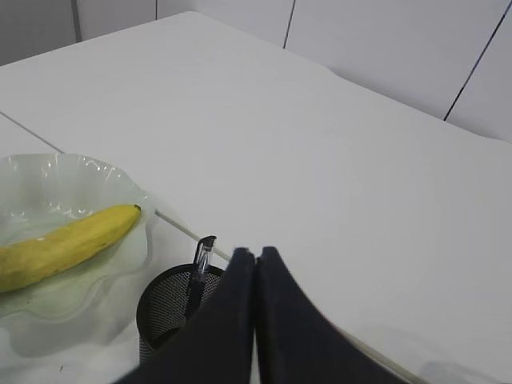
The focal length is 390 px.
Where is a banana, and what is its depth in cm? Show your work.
Location: (30, 260)
Opposite edges: (62, 227), (75, 265)
Size in pixels = √((75 − 62)² + (265 − 227)²) = 40 px
True size ≈ 4.1 cm
Depth = focal length × true size / size in pixels = 390 × 4.1 / 40 = 40.0 cm
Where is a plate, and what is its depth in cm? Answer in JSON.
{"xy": [49, 191], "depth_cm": 46.1}
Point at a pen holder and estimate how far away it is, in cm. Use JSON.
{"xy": [164, 300], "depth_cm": 33.4}
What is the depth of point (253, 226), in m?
0.508
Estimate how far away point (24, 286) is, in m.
0.380
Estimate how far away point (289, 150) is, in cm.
65.0
